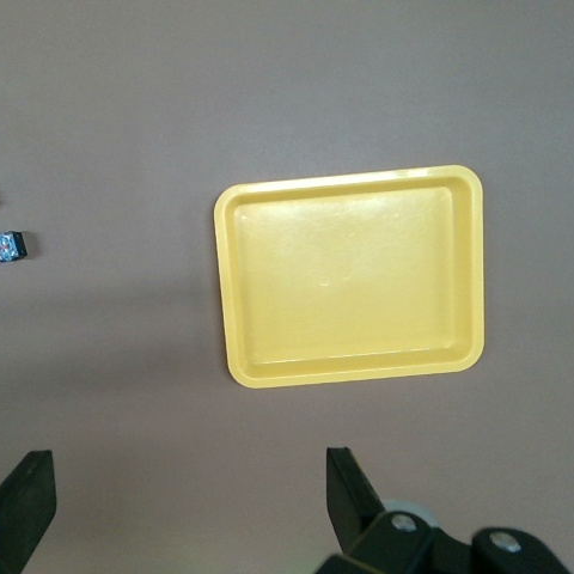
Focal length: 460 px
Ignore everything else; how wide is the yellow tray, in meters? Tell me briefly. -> Looks like 0.334 m.
